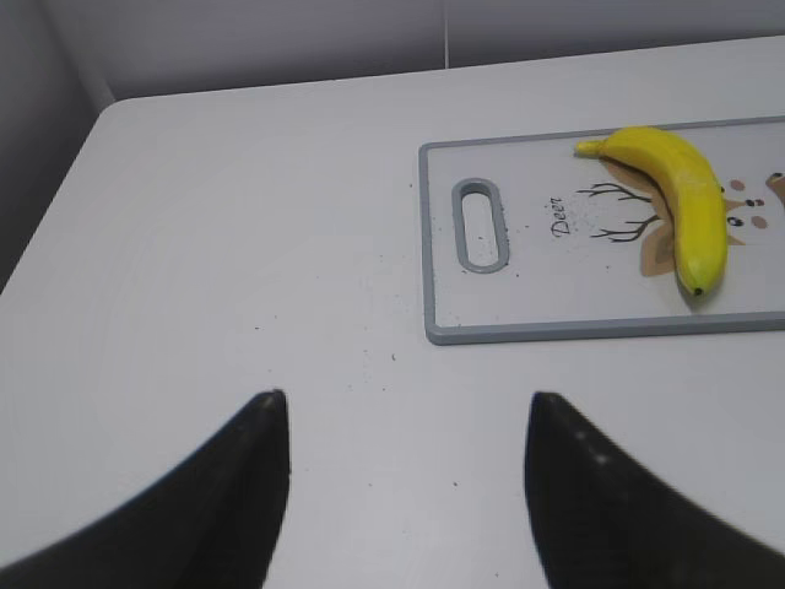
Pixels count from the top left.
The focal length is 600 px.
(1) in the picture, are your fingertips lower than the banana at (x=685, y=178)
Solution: Yes.
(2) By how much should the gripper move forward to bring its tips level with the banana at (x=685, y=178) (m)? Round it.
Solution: Moving straight along its axis, the tool tip reaches the level of the banana at (x=685, y=178) after 0.36 m.
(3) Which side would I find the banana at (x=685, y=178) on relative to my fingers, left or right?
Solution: In the photo, the banana at (x=685, y=178) is found to the right of the gripper.
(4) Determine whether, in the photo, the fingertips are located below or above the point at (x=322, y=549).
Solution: The fingertips appear above the point at (x=322, y=549) in the photo.
